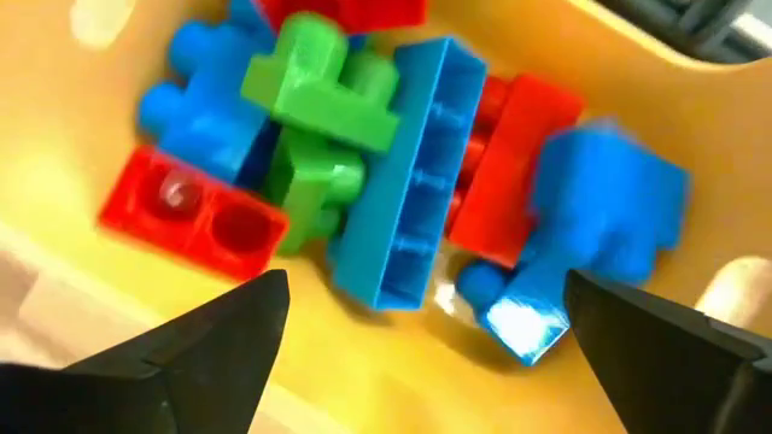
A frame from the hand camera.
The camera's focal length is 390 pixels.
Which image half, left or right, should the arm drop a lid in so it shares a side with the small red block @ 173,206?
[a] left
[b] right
a
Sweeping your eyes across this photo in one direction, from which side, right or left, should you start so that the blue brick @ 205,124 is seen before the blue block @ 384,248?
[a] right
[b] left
b
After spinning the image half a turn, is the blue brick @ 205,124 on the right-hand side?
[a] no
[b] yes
b
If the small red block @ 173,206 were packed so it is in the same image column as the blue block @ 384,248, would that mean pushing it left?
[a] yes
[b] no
b
